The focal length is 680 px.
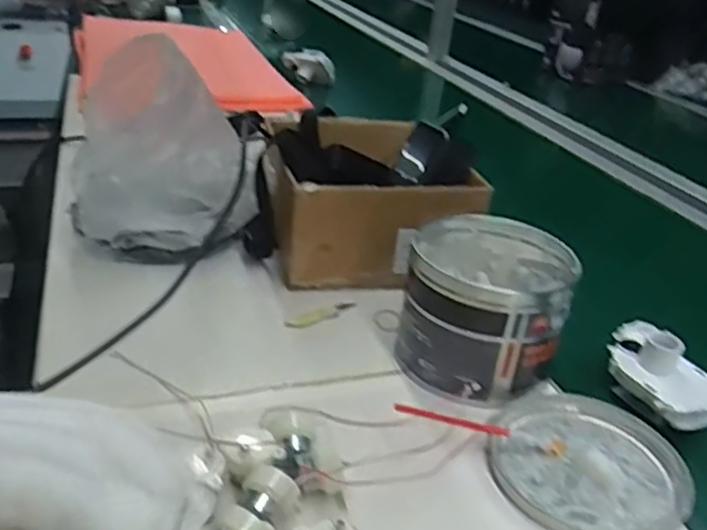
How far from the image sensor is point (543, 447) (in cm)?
47.7

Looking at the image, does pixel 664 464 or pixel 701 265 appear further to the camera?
pixel 701 265

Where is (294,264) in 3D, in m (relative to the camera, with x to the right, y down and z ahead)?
(-0.054, 0.000, 0.626)

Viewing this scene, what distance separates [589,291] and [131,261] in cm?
72.4

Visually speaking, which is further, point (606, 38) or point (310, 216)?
point (606, 38)

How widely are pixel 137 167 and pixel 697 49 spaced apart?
1663 mm

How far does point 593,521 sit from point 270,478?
204mm

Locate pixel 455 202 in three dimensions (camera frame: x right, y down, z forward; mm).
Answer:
(92, -56, 613)

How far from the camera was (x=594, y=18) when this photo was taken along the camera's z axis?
1.568 meters

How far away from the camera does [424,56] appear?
67.58 inches

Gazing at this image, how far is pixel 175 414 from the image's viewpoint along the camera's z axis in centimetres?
47.9

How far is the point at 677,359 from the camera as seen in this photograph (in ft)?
1.729

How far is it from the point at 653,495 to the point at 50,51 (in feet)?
5.219

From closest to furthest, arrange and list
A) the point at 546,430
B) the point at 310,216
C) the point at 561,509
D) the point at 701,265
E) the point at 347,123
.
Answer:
the point at 561,509 < the point at 546,430 < the point at 310,216 < the point at 347,123 < the point at 701,265

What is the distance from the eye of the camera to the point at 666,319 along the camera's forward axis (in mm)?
971

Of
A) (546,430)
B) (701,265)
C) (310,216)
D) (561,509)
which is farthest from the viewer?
(701,265)

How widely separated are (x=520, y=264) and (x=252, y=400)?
0.255 m

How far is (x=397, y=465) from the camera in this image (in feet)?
1.456

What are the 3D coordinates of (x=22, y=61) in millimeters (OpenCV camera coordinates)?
(-746, -459, 1532)

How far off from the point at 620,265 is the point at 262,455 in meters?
0.806

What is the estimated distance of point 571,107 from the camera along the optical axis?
1660 millimetres

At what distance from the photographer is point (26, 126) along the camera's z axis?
4.941 ft

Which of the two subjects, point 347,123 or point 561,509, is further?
point 347,123
